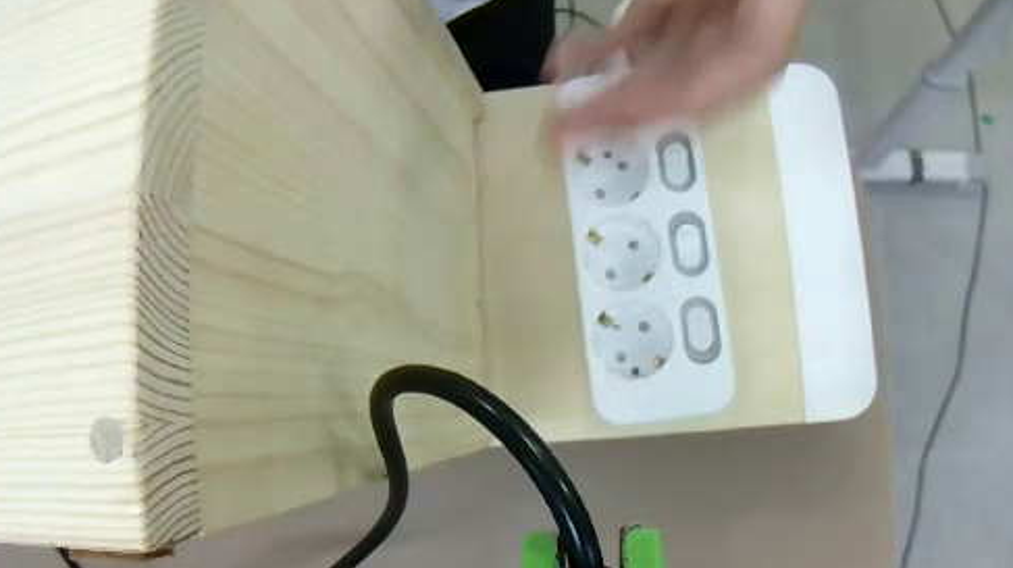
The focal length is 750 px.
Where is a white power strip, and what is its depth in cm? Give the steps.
Pixel: (639, 200)
Edges: (578, 284), (718, 265)
Apparent size = √((718 − 578)² + (284 − 265)²) = 141 px
Actual size ≈ 6.8 cm
Distance from the camera = focal length × actual size ÷ apparent size = 750 × 6.8 ÷ 141 = 36.2 cm
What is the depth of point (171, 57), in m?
0.122
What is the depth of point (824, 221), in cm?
38.8
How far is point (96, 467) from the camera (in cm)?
11.3
